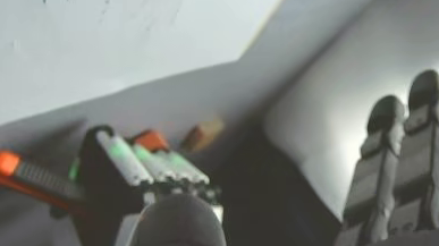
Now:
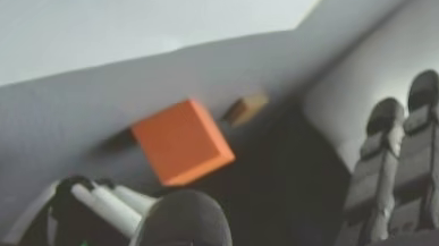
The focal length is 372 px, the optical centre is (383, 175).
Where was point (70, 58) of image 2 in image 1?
[17, 108]
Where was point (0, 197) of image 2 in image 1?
out of view
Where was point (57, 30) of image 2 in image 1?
[1, 85]
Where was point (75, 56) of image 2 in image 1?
[21, 105]
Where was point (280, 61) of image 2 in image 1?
[231, 89]
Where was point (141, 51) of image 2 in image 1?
[85, 95]
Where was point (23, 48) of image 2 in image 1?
out of view
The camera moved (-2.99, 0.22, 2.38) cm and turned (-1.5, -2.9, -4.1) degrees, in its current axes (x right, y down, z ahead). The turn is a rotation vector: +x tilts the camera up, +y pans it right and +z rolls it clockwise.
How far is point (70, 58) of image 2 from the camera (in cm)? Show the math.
Match in image 1: (17, 108)
Lens distortion: too large to triangulate
Depth by eye ≈ 17.8 cm
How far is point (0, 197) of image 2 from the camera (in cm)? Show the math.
Match in image 1: out of view, so can't triangulate
Depth by eye ≈ 31.7 cm
